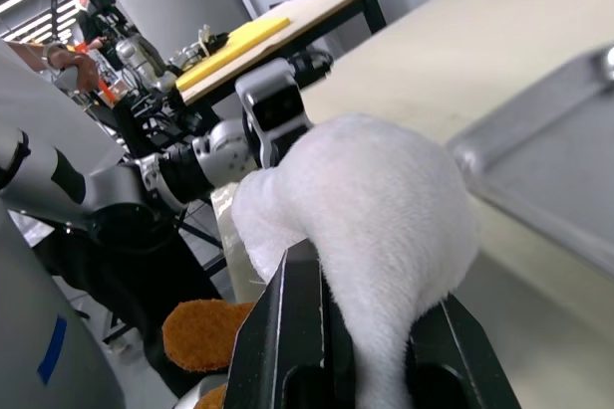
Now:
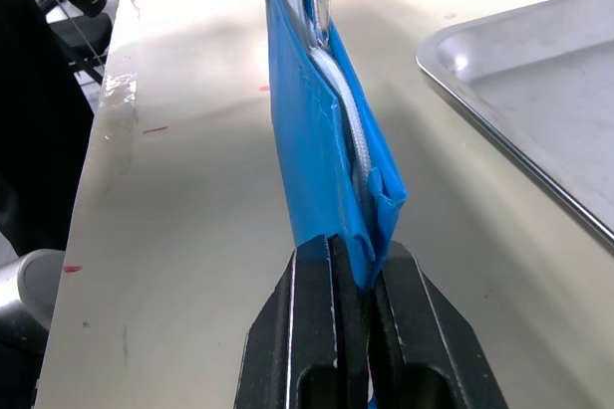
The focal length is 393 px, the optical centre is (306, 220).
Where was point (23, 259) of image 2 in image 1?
[195, 385]
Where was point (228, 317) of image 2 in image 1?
hidden
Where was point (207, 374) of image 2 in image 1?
out of view
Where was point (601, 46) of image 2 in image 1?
[573, 109]
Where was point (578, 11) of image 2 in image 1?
[544, 94]
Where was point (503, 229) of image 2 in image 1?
[532, 276]
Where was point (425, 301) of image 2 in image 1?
on the gripper
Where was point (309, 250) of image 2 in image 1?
on the gripper
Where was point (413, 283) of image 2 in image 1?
on the gripper
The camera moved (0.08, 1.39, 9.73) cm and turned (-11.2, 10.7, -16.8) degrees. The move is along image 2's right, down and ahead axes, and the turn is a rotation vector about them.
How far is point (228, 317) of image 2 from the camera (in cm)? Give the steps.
Same point in image 1: hidden, so can't triangulate
Depth ≈ 15.0 cm
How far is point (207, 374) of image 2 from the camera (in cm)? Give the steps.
Same point in image 1: out of view, so can't triangulate
Depth ≈ 13.6 cm
